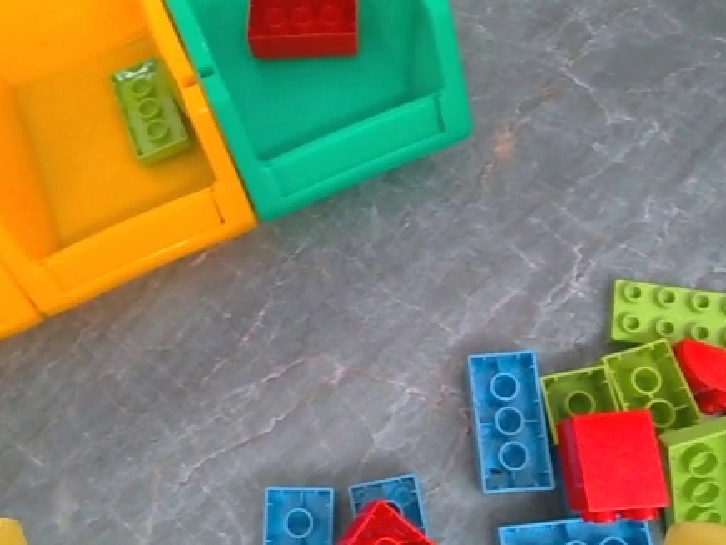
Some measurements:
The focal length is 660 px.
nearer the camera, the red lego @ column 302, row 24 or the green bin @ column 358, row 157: green bin
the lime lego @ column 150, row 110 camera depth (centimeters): 38.6
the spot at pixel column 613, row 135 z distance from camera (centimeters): 37.6
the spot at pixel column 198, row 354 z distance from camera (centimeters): 34.5
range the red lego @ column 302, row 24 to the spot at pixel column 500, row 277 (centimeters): 18.7
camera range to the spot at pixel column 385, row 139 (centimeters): 33.8
